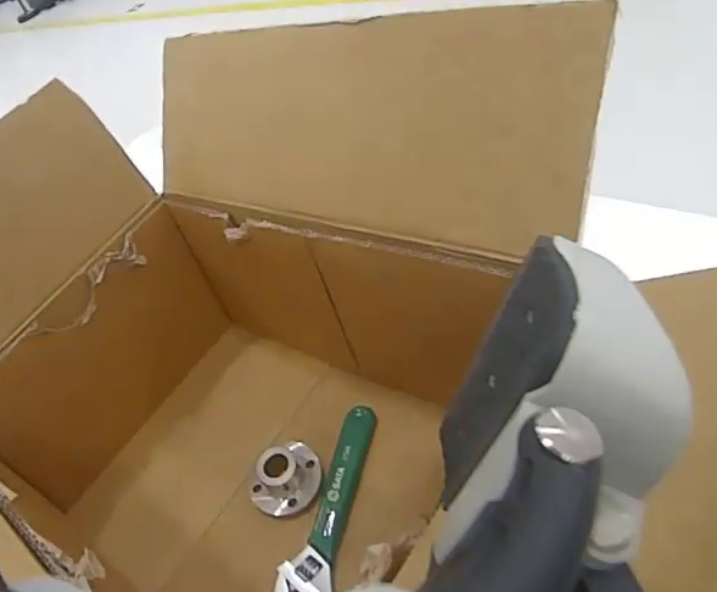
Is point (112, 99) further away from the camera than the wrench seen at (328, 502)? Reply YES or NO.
YES

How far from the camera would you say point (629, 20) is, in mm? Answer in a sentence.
The distance between the lens and point (629, 20) is 1904 mm.

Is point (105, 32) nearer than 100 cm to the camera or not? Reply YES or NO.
NO

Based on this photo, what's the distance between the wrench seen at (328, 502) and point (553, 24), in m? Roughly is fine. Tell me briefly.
Straight-line distance, the wrench seen at (328, 502) to point (553, 24): 0.31 m.

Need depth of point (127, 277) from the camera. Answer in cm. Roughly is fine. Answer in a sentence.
Looking through the camera, point (127, 277) is about 44 cm away.

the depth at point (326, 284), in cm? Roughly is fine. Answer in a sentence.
The distance from the camera to point (326, 284) is 40 cm.

